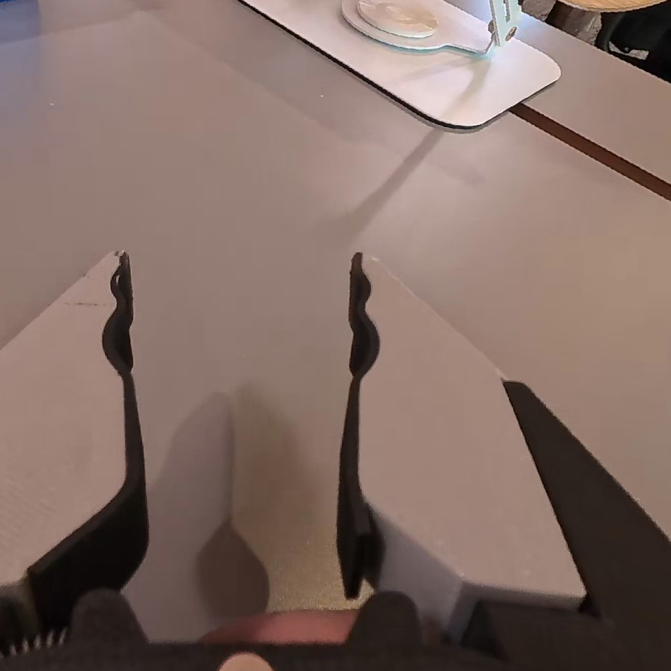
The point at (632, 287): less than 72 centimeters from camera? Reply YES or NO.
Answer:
YES.
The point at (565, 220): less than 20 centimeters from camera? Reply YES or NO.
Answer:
NO.
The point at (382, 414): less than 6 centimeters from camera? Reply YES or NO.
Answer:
NO.
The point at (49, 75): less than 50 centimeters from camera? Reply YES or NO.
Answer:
YES.
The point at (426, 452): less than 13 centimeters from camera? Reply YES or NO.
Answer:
YES.
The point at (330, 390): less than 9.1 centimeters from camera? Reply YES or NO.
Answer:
NO.
